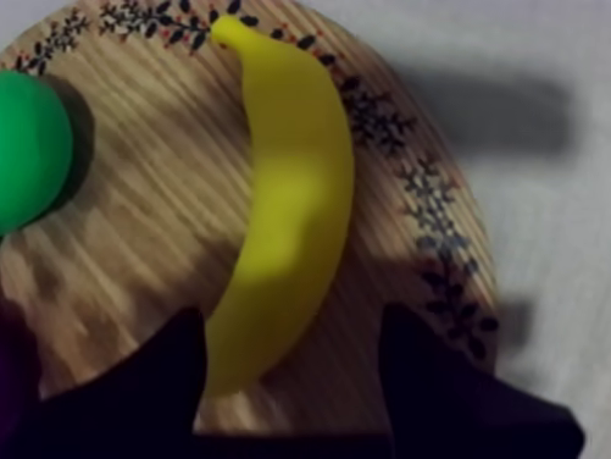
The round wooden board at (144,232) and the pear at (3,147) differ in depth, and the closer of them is the pear.
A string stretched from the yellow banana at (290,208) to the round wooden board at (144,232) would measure 80 mm.
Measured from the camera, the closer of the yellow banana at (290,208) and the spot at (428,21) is the yellow banana at (290,208).
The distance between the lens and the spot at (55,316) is 200 mm.
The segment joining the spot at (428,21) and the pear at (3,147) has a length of 173 mm.
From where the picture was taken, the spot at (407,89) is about 164 mm away.
